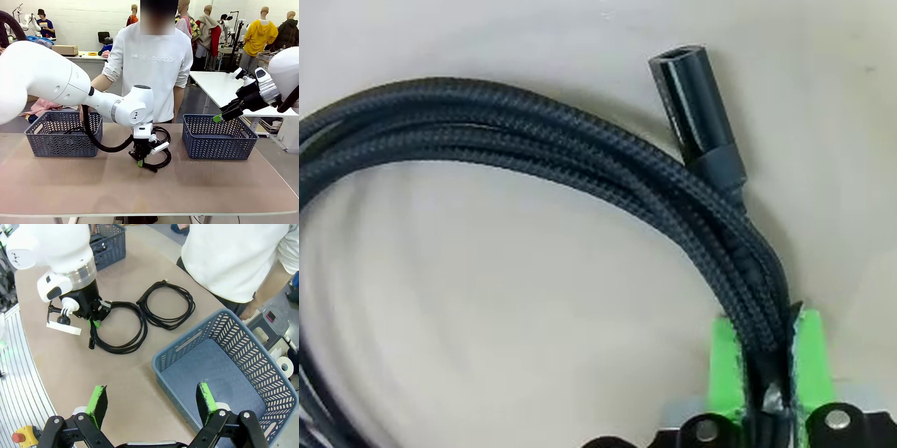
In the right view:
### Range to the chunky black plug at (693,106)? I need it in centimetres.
12.9 centimetres

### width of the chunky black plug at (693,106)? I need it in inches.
0.5 inches

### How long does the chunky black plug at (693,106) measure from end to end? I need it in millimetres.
34 millimetres

